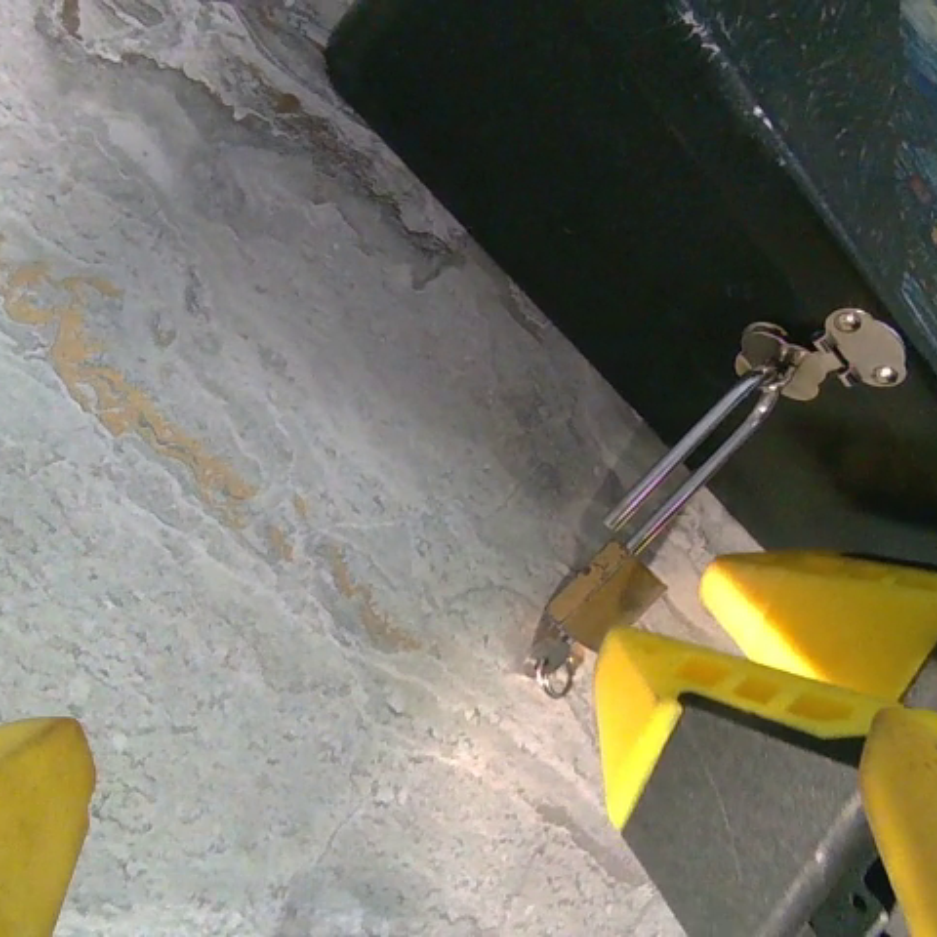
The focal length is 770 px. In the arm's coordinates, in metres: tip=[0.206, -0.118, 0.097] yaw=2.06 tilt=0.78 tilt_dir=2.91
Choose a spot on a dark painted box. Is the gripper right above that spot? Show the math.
Dark painted box: pixel (608, 174)
Going straight down, the gripper lands at: (253, 669)
Error right in the picture ≈ 0.053 m
Error up in the picture ≈ 0.101 m
Picture right, in the arm's axes = (cos(yaw), sin(yaw)) = (cos(2.06), sin(2.06)) = (-0.470, 0.883)
Picture up, in the arm's axes = (-sin(yaw), cos(yaw)) = (-0.883, -0.470)
Move = error right × picture right + error up × picture up = 0.053 × (-0.470, 0.883) + 0.101 × (-0.883, -0.470) = (-0.114, -0.001) m
New position = tip + move = (0.206, -0.118) + (-0.114, -0.001) = (0.092, -0.119) m
Distance to move = √((-0.114)² + (-0.001)²) = 0.114 m
Lined up (within 0.02 m)? 0.114 ≥ 0.02, so no
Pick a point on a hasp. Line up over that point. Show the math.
Hasp: pixel (824, 362)
Going straight down, the gripper lands at: (253, 669)
Error right in the picture ≈ 0.098 m
Error up in the picture ≈ 0.065 m
Picture right, in the arm's axes = (cos(yaw), sin(yaw)) = (cos(2.06), sin(2.06)) = (-0.470, 0.883)
Picture up, in the arm's axes = (-sin(yaw), cos(yaw)) = (-0.883, -0.470)
Move = error right × picture right + error up × picture up = 0.098 × (-0.470, 0.883) + 0.065 × (-0.883, -0.470) = (-0.103, 0.056) m
New position = tip + move = (0.206, -0.118) + (-0.103, 0.056) = (0.103, -0.062) m
Distance to move = √((-0.103)² + 0.056²) = 0.117 m
Already lined up (within 0.02 m)? 0.117 ≥ 0.02, so no
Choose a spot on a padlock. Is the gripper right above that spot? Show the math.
Padlock: pixel (611, 592)
Going straight down, the gripper lands at: (253, 669)
Error right in the picture ≈ 0.098 m
Error up in the picture ≈ 0.014 m
Picture right, in the arm's axes = (cos(yaw), sin(yaw)) = (cos(2.06), sin(2.06)) = (-0.470, 0.883)
Picture up, in the arm's axes = (-sin(yaw), cos(yaw)) = (-0.883, -0.470)
Move = error right × picture right + error up × picture up = 0.098 × (-0.470, 0.883) + 0.014 × (-0.883, -0.470) = (-0.058, 0.080) m
New position = tip + move = (0.206, -0.118) + (-0.058, 0.080) = (0.148, -0.038) m
Distance to move = √((-0.058)² + 0.080²) = 0.099 m
Lined up (within 0.02 m)? 0.099 ≥ 0.02, so no
